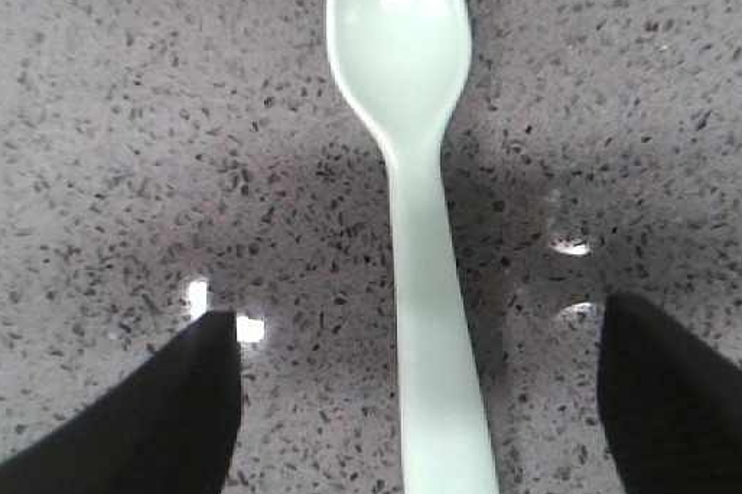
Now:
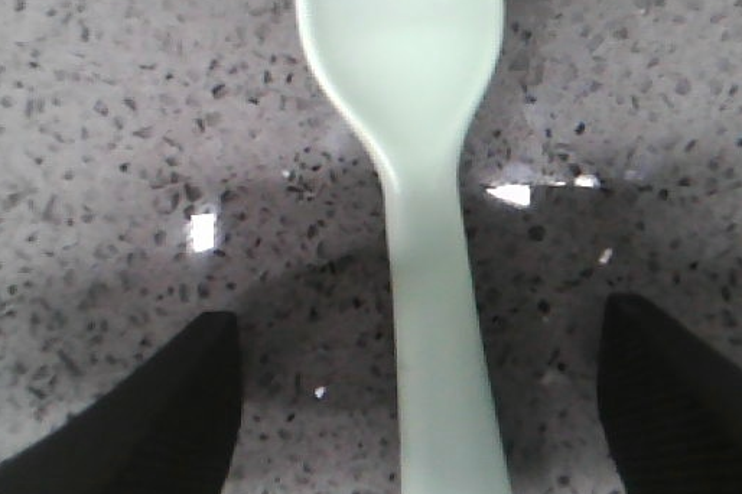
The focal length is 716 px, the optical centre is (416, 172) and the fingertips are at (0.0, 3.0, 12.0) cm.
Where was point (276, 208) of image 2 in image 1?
[308, 187]
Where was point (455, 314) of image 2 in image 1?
[440, 266]
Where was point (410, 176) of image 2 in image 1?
[406, 158]
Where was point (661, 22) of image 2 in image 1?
[584, 54]
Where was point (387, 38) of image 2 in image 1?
[389, 59]
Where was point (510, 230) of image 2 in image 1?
[479, 204]
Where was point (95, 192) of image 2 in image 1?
[177, 175]
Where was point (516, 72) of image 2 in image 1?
[482, 89]
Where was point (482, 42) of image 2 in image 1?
[457, 63]
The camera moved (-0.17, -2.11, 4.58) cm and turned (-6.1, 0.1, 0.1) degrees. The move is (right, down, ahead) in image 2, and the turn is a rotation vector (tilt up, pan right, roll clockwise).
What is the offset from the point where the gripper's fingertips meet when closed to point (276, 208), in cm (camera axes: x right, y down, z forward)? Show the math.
In image 1: (308, 187)
Lens distortion: small
With the camera's turn undone = (308, 187) rotated by (6.1, -0.1, -0.1) degrees = (306, 111)
Parallax in y = 111 - 208 = -97 px
Pixels from centre = 111 - 172 = -61 px
Depth = (focal length × move down - pixels from centre × move ahead) / parallax = (716 × (-2.11) - (-61) × 4.58) / (-97) = (-1510.76 - (-279.38)) / (-97) = -1231.38 / (-97) = 12.7 cm
Right of the camera = (x - centre x) × depth / focal length = (276 - 416) × 12.7 / 716 = -2.5 cm
Down from the camera = (y - centre y) × depth / focal length = (208 - 172) × 12.7 / 716 = 0.6 cm
From the fingertips = (right, down, depth) - fingertips = (-2.5, 0.6, 12.7) - (0.0, 3.0, 12.0) = (-2.5, -2.4, 0.7) cm
Between the fingers? no
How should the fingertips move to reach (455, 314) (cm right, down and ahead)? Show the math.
In image 1: (440, 266)
Lens distortion: small
With the camera's turn undone = (440, 266) rotated by (6.1, -0.1, -0.1) degrees = (439, 189)
Parallax in y = 189 - 314 = -125 px
Pixels from centre = 189 - 172 = 17 px
Depth = (focal length × move down - pixels from centre × move ahead) / parallax = (716 × (-2.11) - 17 × 4.58) / (-125) = (-1510.76 - 77.86) / (-125) = -1588.62 / (-125) = 12.7 cm
Right of the camera = (x - centre x) × depth / focal length = (455 - 416) × 12.7 / 716 = 0.7 cm
Down from the camera = (y - centre y) × depth / focal length = (314 - 172) × 12.7 / 716 = 2.5 cm
From the fingertips = (right, down, depth) - fingertips = (0.7, 2.5, 12.7) - (0.0, 3.0, 12.0) = (0.7, -0.5, 0.7) cm
Between the fingers? maybe
